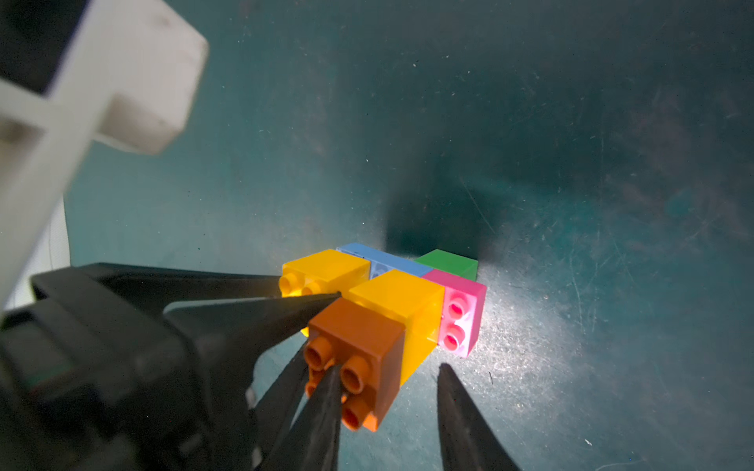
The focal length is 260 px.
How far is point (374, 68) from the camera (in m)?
0.197
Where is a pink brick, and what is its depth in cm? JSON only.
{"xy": [464, 291], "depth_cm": 12.8}
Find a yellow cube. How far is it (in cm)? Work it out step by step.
Position in the image: (407, 298)
Opposite edges: (382, 275), (432, 350)
Span in pixels = sqrt((432 - 382)^2 + (350 - 275)^2) = 90 px
Actual span: about 4.1 cm
Distance = focal length * actual span / span in pixels = 260 * 4.1 / 90 = 11.8 cm
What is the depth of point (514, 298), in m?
0.181
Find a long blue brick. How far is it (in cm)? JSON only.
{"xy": [386, 262], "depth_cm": 15.7}
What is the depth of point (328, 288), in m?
0.132
